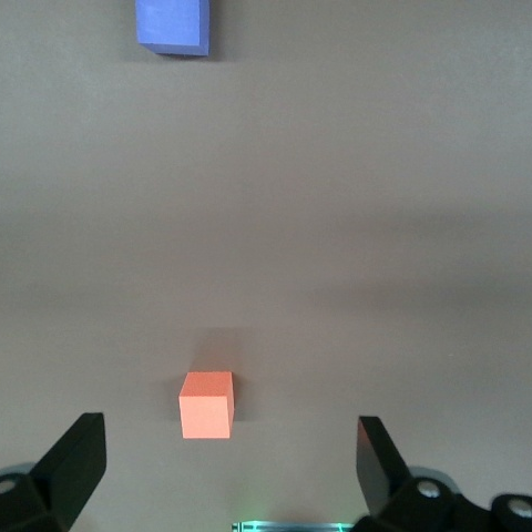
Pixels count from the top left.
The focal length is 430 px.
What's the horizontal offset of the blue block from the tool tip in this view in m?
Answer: Left 0.070 m.
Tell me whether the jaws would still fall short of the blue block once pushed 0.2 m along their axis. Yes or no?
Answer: Yes.
